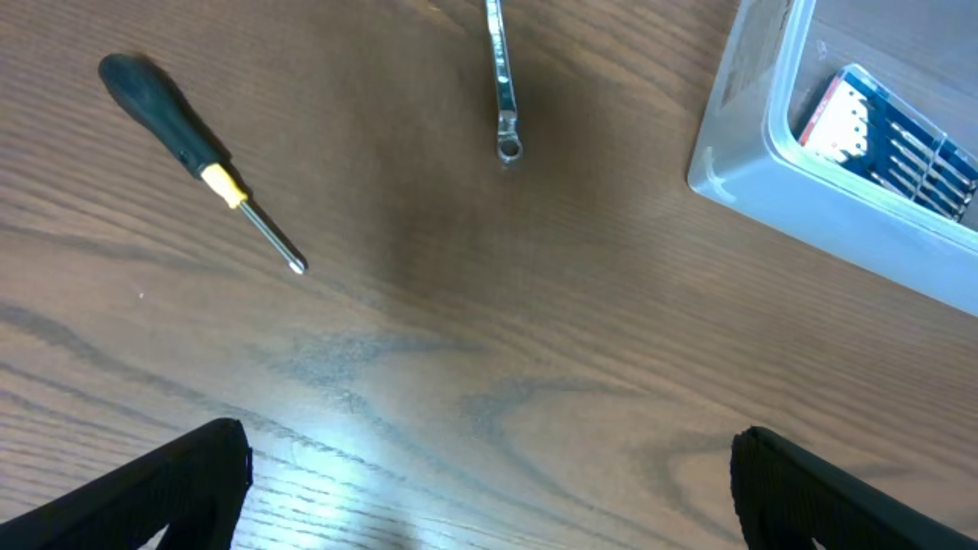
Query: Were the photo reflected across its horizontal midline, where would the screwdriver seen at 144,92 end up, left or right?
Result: left
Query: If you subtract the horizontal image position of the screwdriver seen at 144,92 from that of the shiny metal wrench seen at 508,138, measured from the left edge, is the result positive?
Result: yes
